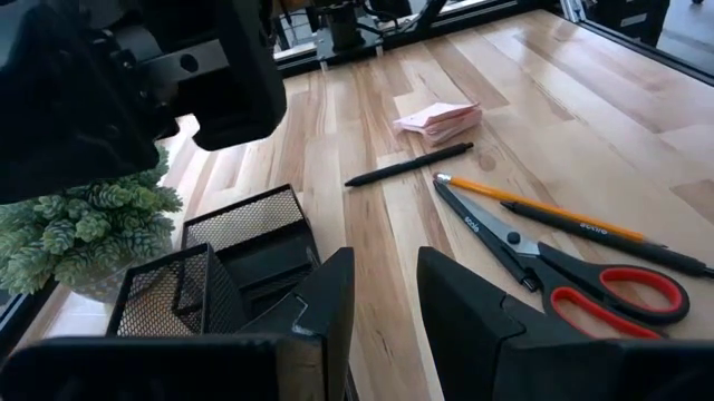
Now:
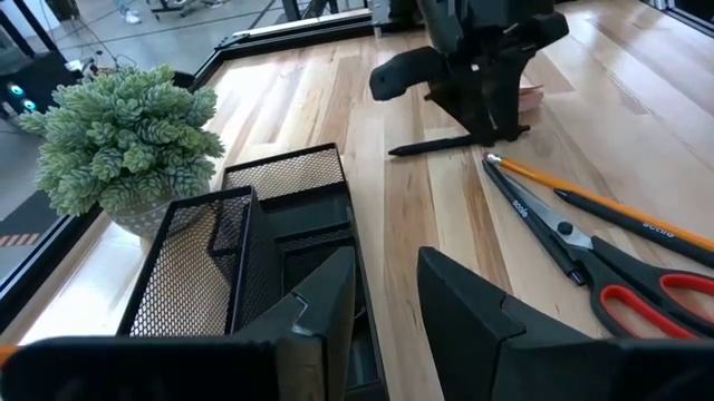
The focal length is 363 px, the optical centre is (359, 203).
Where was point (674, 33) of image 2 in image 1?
[588, 43]
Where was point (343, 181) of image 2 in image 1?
[302, 218]
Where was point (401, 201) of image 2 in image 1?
[361, 231]
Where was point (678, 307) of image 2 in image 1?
[619, 300]
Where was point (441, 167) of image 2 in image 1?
[395, 193]
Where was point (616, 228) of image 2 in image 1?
[559, 232]
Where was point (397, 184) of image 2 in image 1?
[356, 215]
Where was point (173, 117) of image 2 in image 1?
[124, 179]
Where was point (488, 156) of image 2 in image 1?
[437, 176]
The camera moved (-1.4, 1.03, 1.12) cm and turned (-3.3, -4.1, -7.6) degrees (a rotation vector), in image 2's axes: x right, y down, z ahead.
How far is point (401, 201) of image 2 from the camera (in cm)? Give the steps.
Same point in image 1: (361, 231)
Lens distortion: small
With the camera's turn undone = (361, 231) rotated by (3.3, 4.1, 7.6) degrees = (385, 212)
Parallax in x = 385 - 401 = -16 px
Pixels from centre = 385 - 359 = 26 px
Depth = (focal length * move right - pixels from centre * move ahead) / parallax = (363 * (-1.4) - 26 * 1.12) / (-16) = (-508.2 - 29.12) / (-16) = -537.32 / (-16) = 33.6 cm
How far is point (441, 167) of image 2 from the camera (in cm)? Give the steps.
Same point in image 1: (395, 193)
Lens distortion: small
With the camera's turn undone = (395, 193) rotated by (3.3, 4.1, 7.6) degrees = (424, 179)
Parallax in x = 424 - 441 = -17 px
Pixels from centre = 424 - 359 = 65 px
Depth = (focal length * move right - pixels from centre * move ahead) / parallax = (363 * (-1.4) - 65 * 1.12) / (-17) = (-508.2 - 72.8) / (-17) = -581 / (-17) = 34.2 cm
